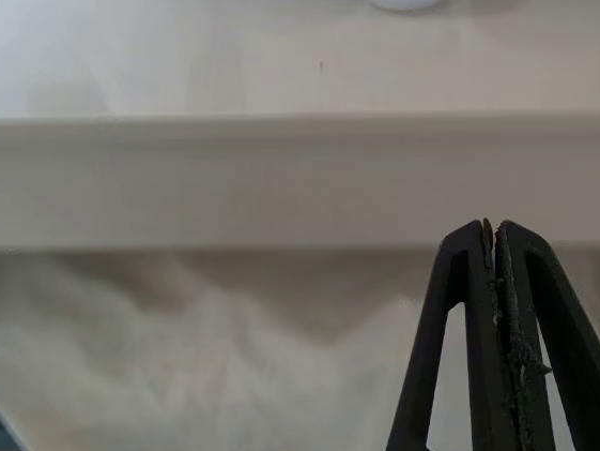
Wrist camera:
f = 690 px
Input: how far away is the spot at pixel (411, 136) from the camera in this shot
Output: approx. 395 millimeters
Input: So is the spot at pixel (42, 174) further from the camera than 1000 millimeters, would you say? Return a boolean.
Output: false
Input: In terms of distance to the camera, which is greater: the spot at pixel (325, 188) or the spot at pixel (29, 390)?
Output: the spot at pixel (29, 390)
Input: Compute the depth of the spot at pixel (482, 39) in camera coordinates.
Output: approx. 444 millimeters
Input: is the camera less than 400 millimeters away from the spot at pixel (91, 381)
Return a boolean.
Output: false
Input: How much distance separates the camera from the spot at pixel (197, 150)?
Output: approx. 430 millimeters
